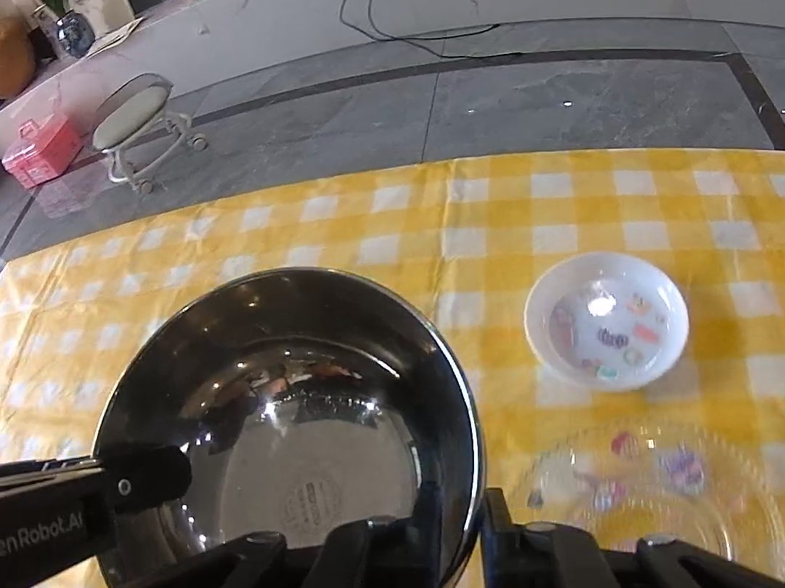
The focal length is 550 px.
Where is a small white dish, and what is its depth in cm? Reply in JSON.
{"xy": [606, 322], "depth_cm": 32.5}
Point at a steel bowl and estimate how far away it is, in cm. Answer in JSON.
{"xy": [315, 403], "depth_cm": 16.2}
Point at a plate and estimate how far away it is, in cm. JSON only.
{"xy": [626, 482], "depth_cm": 27.3}
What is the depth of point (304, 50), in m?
1.397
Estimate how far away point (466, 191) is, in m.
0.407
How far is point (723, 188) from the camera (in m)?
0.367
